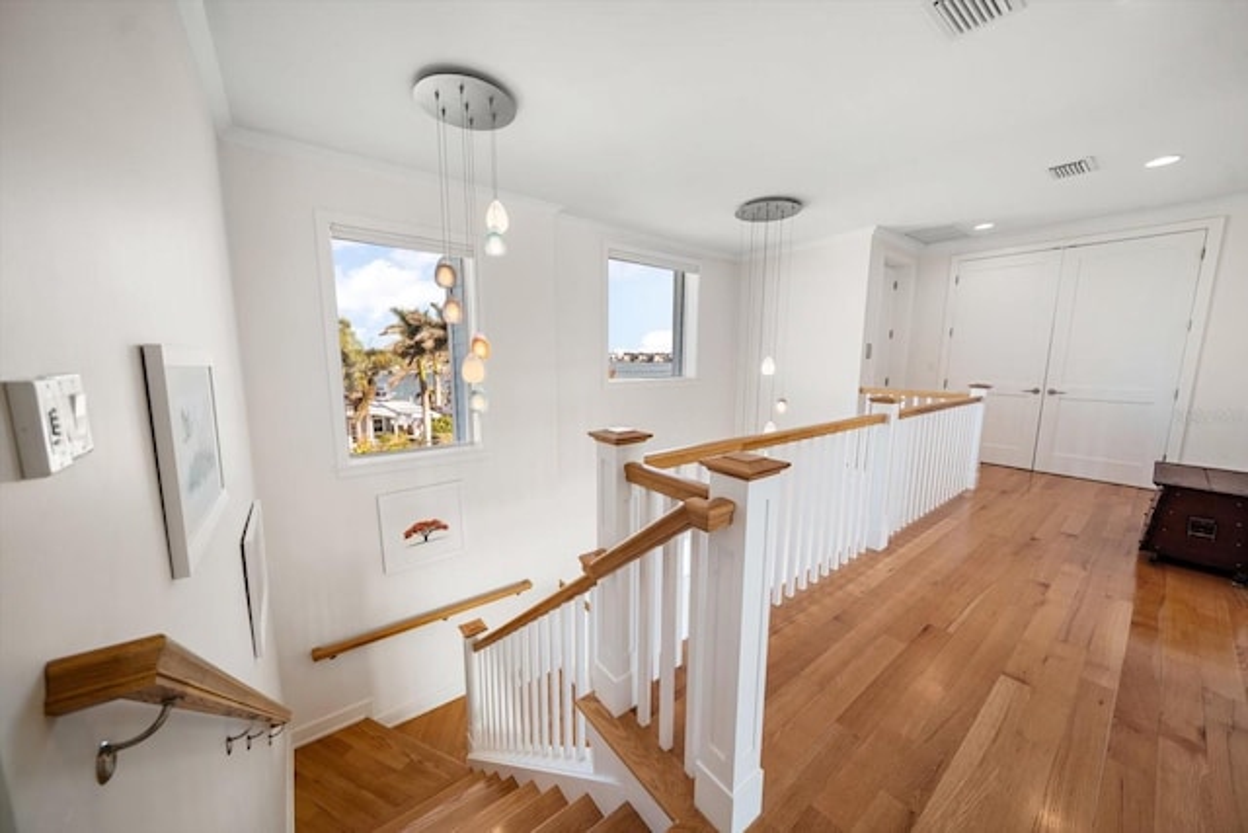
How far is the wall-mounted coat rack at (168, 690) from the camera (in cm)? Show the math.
Edges: (43, 671), (290, 718)
Actual size ≈ 34.8 cm
Size in the image = √((290 − 43)² + (718 − 671)²) = 251 px
Focal length ≈ 430 px
Depth = focal length × actual size ÷ size in the image = 430 × 34.8 ÷ 251 = 59.6 cm
